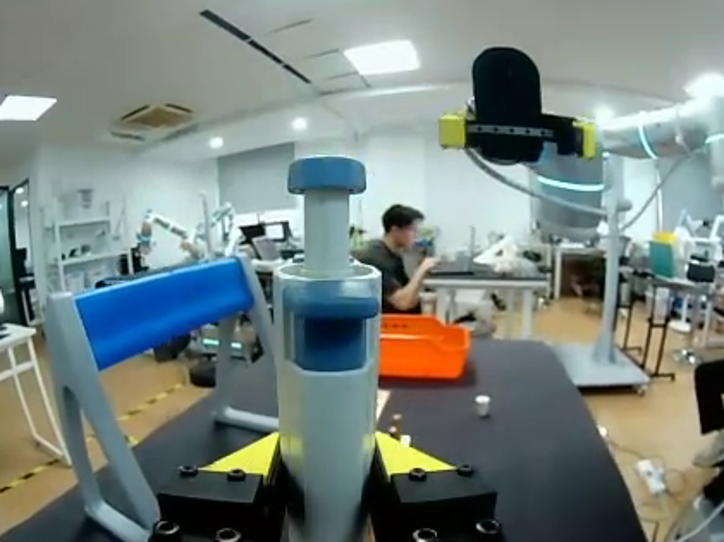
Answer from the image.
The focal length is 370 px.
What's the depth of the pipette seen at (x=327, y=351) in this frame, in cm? About 8.6 centimetres from the camera.
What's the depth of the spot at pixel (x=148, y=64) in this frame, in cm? About 234.8 centimetres from the camera.
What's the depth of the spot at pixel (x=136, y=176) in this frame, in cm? About 463.4 centimetres from the camera.
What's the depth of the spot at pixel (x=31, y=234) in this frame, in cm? About 326.3 centimetres from the camera.
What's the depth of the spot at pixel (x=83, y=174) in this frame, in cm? About 374.2 centimetres from the camera.
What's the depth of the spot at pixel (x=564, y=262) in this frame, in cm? About 489.6 centimetres from the camera.
